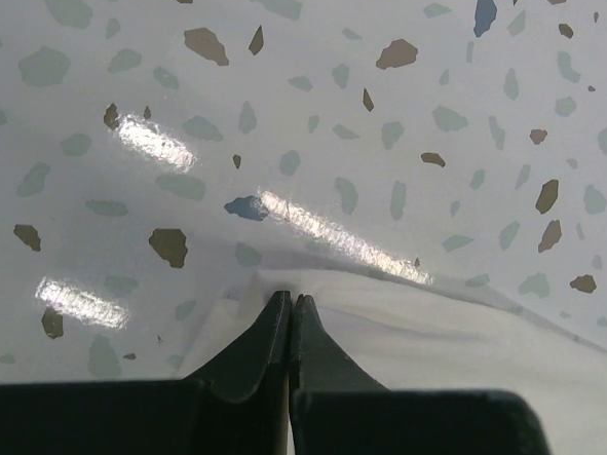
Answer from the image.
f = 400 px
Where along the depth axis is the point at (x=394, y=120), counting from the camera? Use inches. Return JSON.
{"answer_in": 8}
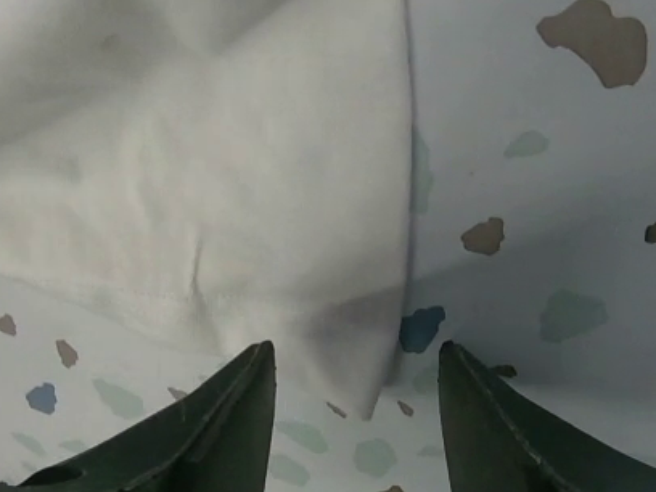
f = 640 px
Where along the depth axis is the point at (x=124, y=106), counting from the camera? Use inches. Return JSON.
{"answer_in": 6}
